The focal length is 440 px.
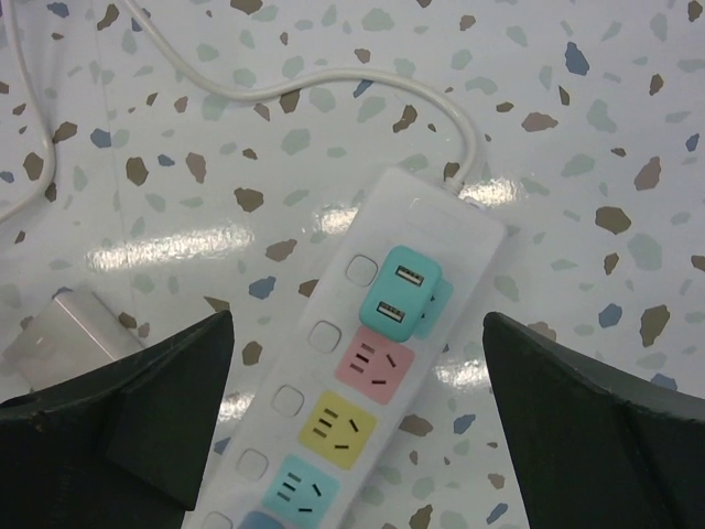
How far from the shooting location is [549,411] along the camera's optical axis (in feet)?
0.320

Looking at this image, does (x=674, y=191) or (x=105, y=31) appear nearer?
(x=674, y=191)

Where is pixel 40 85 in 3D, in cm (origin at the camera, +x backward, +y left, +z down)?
(-28.4, 21.3, -12.3)

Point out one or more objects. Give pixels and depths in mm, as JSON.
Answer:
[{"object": "white power strip", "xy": [372, 369], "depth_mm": 237}]

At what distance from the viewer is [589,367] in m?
0.094

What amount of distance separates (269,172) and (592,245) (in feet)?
0.666

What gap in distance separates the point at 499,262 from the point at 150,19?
0.274 meters

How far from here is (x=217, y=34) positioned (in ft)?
0.907

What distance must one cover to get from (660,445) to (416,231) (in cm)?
18.2

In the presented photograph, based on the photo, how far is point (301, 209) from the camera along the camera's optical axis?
0.891ft

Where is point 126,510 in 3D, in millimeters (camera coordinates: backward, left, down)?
(-83, 45, 46)

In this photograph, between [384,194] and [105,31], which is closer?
[384,194]

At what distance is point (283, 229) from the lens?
27.2cm

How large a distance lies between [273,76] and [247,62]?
20 millimetres

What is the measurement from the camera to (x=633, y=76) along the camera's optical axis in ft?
0.848

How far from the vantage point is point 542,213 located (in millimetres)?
261

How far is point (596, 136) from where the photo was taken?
0.260 m

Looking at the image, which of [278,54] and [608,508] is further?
[278,54]
